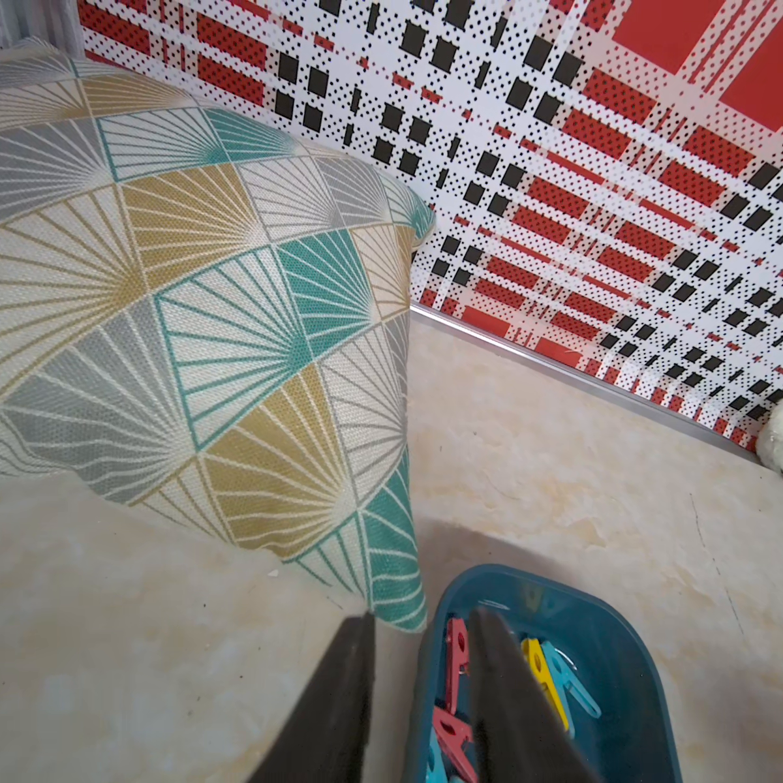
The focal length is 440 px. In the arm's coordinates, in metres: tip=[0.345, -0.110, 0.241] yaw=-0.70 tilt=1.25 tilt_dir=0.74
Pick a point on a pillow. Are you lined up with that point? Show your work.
Pillow: at (96, 281)
Going straight down, the gripper lands at: (269, 758)
Error right in the picture ~ -0.134 m
Error up in the picture ~ 0.146 m
Picture right, in the arm's axes = (cos(yaw), sin(yaw)) = (cos(-0.70), sin(-0.70)) = (0.765, -0.644)
Picture up, in the arm's axes = (-sin(yaw), cos(yaw)) = (0.644, 0.765)
Move = error right * picture right + error up * picture up = -0.134 * (0.765, -0.644) + 0.146 * (0.644, 0.765) = (-0.008, 0.198) m
Target = tip + move = (0.345, -0.110) + (-0.008, 0.198) = (0.337, 0.088) m
Length of the move = sqrt((-0.008)**2 + 0.198**2) = 0.198 m
Lined up (within 0.02 m)? 0.198 >= 0.02, so no
